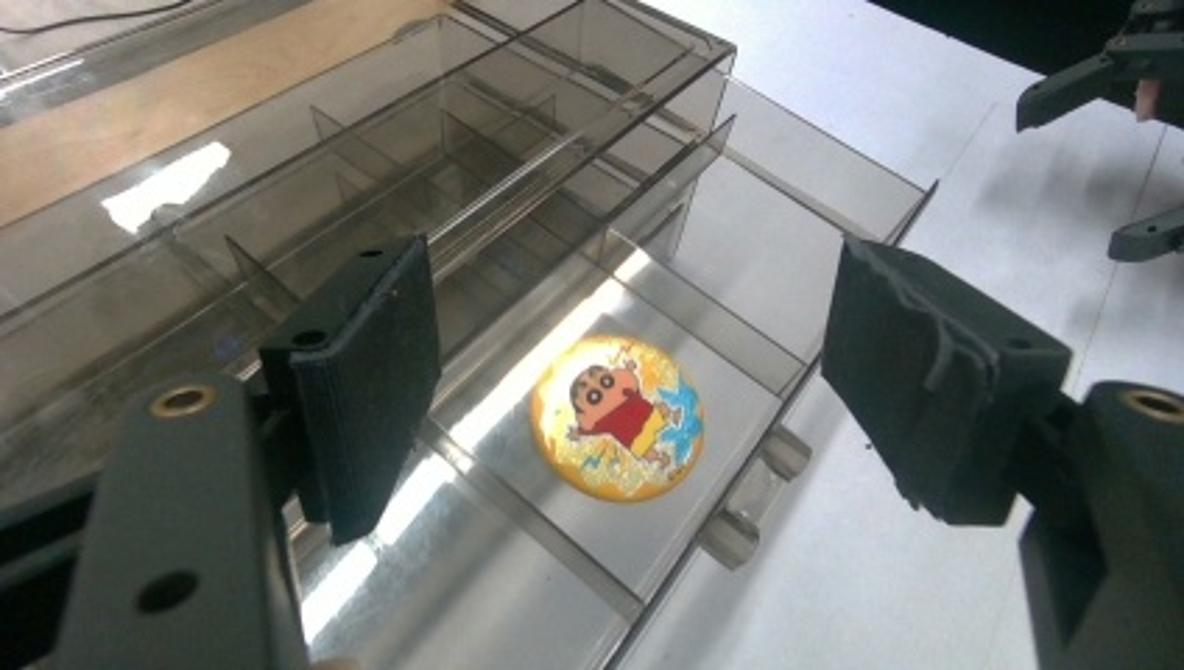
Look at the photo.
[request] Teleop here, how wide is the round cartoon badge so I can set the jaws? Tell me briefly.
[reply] About 4.2 cm.
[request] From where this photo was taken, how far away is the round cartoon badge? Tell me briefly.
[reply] 15.1 cm or so.
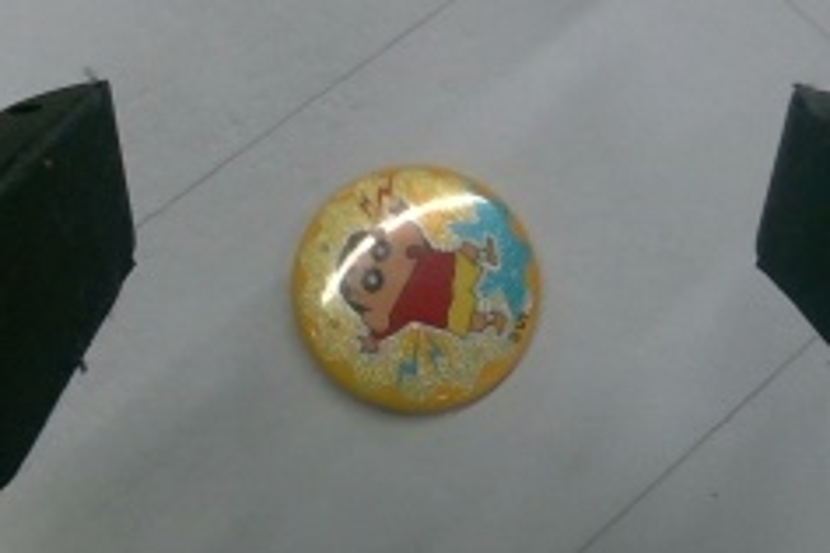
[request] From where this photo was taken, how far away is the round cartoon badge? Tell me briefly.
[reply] 13.6 cm or so.
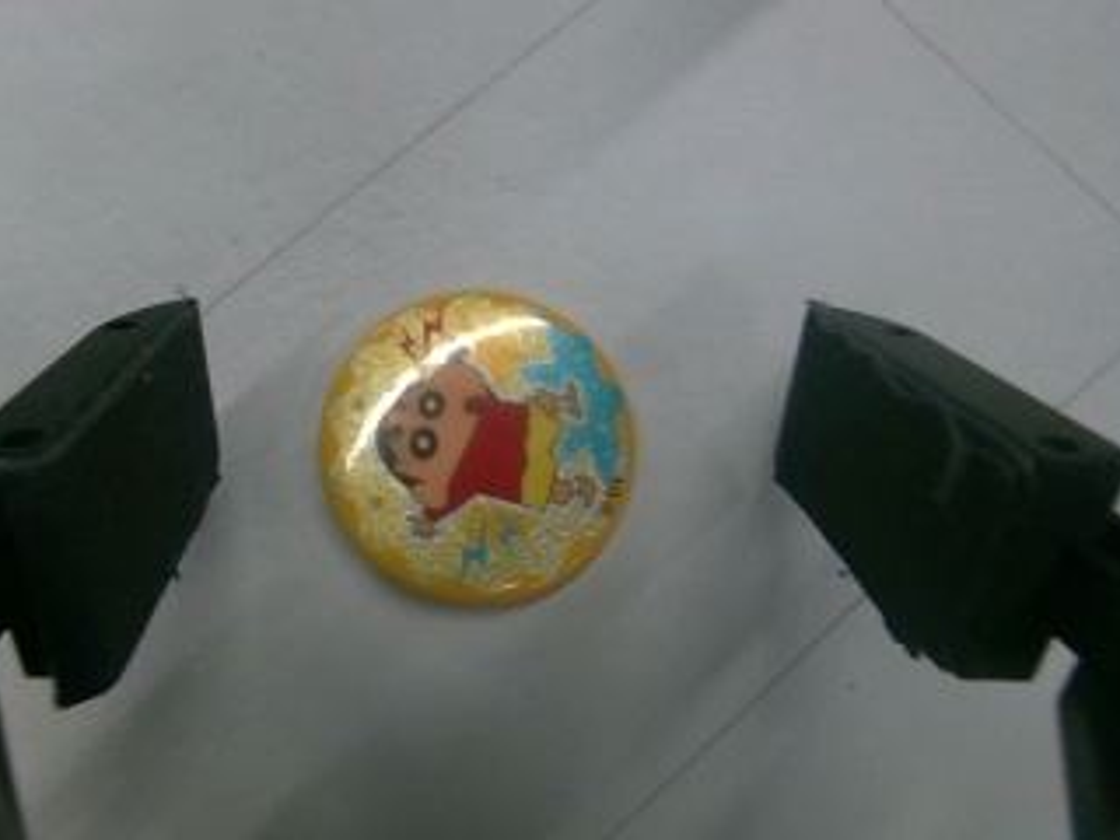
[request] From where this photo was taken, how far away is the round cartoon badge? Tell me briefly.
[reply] 10.6 cm or so.
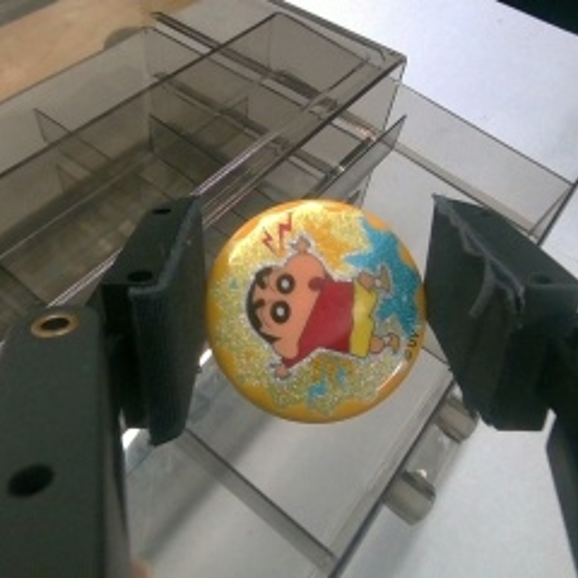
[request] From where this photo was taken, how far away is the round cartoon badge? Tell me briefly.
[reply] 9.4 cm or so.
